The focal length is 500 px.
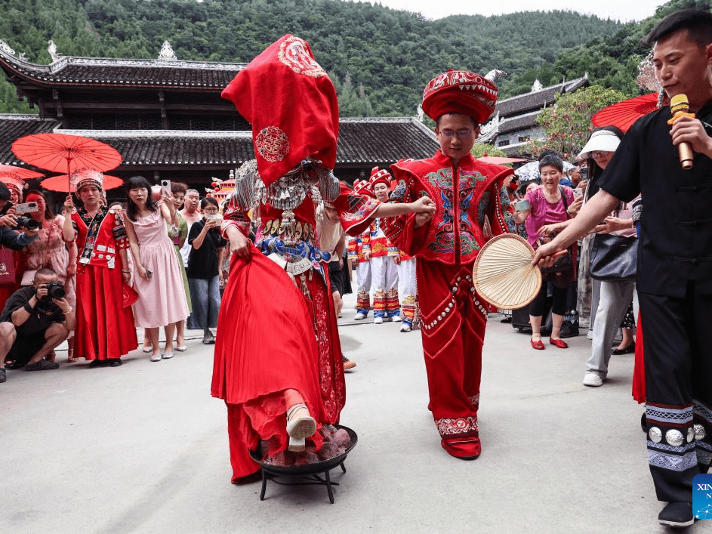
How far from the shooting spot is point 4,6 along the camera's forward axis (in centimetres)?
3891

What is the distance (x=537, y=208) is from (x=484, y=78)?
9.24 ft

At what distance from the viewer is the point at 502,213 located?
3045 mm

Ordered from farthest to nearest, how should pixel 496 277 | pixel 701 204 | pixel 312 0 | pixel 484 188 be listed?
pixel 312 0 > pixel 484 188 > pixel 496 277 > pixel 701 204

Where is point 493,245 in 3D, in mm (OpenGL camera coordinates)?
(702, 108, -2552)

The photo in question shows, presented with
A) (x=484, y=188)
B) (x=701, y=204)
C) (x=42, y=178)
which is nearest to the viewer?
(x=701, y=204)

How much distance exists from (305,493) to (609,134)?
330cm

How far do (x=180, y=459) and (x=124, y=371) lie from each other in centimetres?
260

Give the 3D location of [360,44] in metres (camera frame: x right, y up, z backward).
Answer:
(0.55, 25.57, -58.00)

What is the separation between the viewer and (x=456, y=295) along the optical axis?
294cm

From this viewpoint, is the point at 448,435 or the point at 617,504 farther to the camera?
the point at 448,435

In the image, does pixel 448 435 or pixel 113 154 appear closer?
pixel 448 435

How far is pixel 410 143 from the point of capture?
63.4 ft

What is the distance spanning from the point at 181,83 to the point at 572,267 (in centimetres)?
1541

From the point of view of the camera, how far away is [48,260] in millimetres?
5361

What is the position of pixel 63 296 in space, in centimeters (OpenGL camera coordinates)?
(-300, -30, -522)

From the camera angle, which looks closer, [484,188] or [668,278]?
[668,278]

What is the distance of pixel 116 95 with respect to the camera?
54.8 feet

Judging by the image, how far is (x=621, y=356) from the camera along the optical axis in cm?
481

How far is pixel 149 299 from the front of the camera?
5513mm

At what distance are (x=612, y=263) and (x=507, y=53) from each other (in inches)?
2936

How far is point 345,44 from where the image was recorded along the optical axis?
57507 millimetres

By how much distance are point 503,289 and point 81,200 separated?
5.05m
